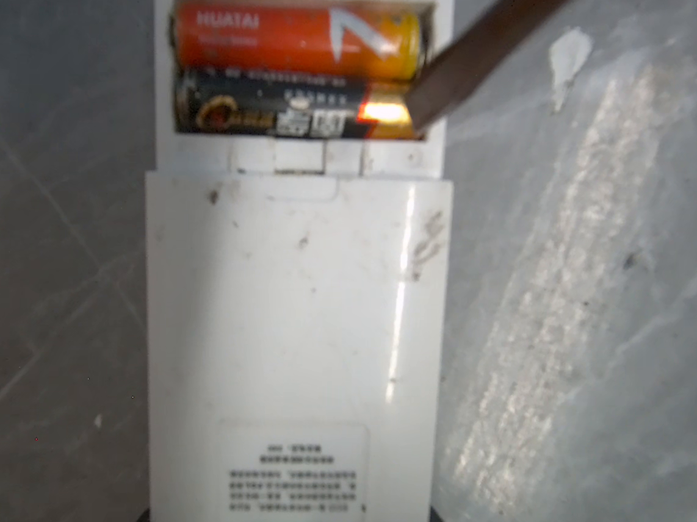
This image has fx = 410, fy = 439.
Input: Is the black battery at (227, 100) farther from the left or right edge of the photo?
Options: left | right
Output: right
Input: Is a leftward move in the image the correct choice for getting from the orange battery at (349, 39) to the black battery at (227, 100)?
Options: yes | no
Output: yes
